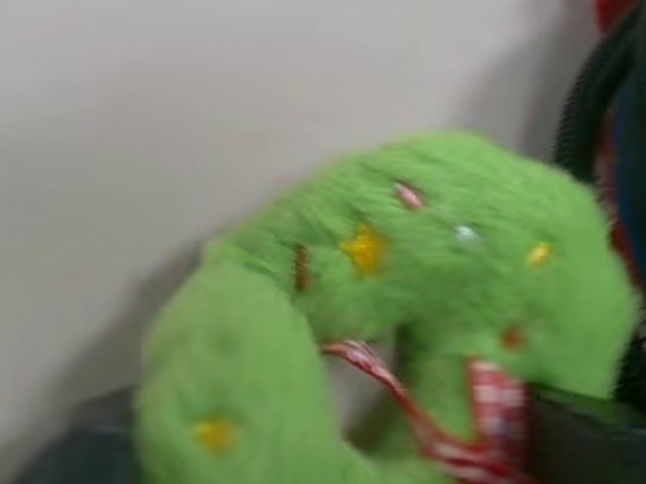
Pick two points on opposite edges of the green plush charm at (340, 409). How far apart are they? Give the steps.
Physical span: about 4.7 cm
Edge pixels: (149, 334), (528, 483)
Span in pixels = sqrt((528 - 149)^2 + (483 - 334)^2) = 407 px
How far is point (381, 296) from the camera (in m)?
0.102
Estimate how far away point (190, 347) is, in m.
0.088
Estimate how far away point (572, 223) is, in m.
0.104
